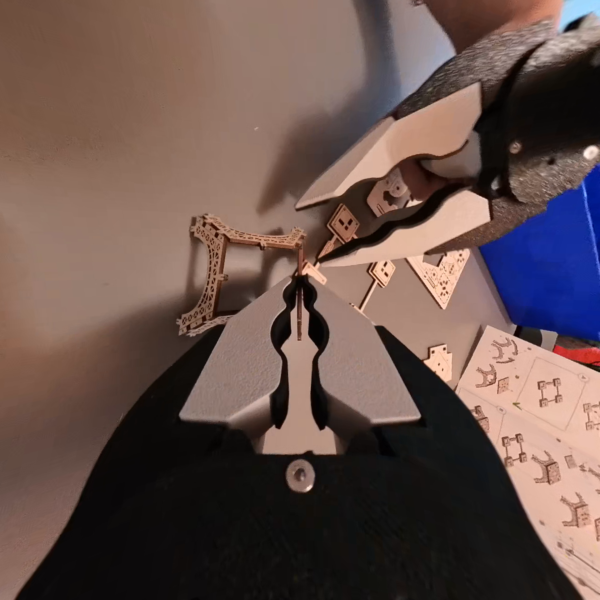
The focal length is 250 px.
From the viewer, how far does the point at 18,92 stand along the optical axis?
0.109m

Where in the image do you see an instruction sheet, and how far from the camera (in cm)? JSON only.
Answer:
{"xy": [535, 422], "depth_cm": 28.3}

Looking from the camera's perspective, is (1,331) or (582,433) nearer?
(1,331)

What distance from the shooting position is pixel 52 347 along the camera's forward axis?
0.388ft

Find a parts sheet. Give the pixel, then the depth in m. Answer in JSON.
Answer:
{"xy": [444, 276], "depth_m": 0.287}

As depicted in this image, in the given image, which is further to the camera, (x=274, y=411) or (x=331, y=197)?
(x=331, y=197)

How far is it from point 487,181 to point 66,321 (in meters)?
0.231

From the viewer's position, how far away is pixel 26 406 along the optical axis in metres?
0.114

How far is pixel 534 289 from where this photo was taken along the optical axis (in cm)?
32.3

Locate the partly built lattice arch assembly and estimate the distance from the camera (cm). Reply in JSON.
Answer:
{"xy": [212, 276], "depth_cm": 13.5}

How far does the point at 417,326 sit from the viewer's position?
0.880ft

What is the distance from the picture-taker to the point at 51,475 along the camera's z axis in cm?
12.0

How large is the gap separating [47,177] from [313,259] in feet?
0.495

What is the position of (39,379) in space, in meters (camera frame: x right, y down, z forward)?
(-0.121, 0.037, 0.117)

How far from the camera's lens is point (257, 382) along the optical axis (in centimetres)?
7.3

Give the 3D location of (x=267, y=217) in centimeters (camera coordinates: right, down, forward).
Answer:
(-2.2, -5.7, 17.3)

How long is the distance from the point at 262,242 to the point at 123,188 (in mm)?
75

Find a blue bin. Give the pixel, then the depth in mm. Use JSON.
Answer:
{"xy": [545, 276], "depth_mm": 298}

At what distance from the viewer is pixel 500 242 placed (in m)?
0.304

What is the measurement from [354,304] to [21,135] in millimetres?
215

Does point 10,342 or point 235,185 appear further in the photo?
point 235,185
